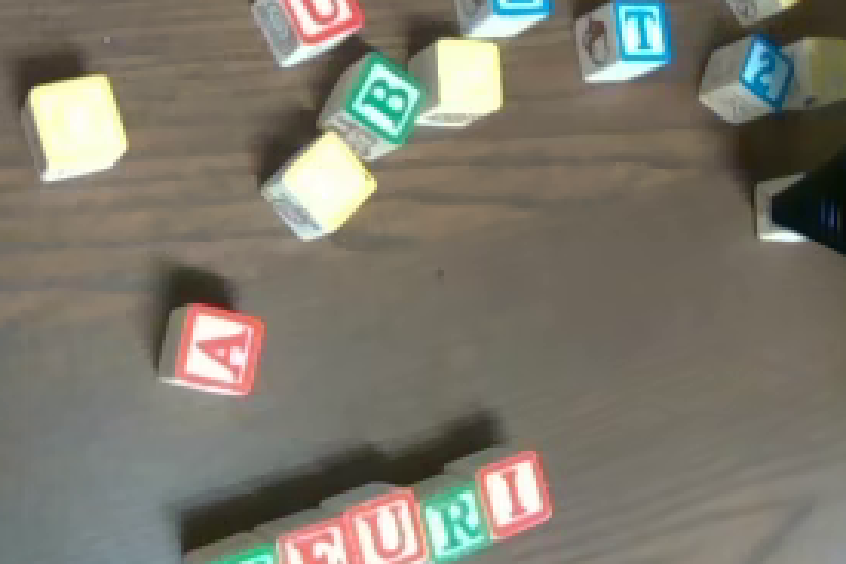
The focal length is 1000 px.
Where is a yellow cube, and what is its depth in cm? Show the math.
Position in the image: (72, 124)
Edge pixels: (62, 80), (85, 172)
Span in pixels = √((85 - 62)² + (172 - 80)²) = 95 px
Actual span ≈ 3.4 cm
Distance from the camera = focal length · actual span / span in pixels = 1000 · 3.4 / 95 = 35.8 cm
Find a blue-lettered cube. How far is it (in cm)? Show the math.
Position in the image: (623, 38)
Edge pixels: (577, 51), (669, 28)
Span in pixels = √((669 - 577)² + (51 - 28)²) = 95 px
Actual span ≈ 4.3 cm
Distance from the camera = focal length · actual span / span in pixels = 1000 · 4.3 / 95 = 45.3 cm
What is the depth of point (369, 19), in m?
0.45
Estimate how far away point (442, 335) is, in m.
0.45
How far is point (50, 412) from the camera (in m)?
0.38
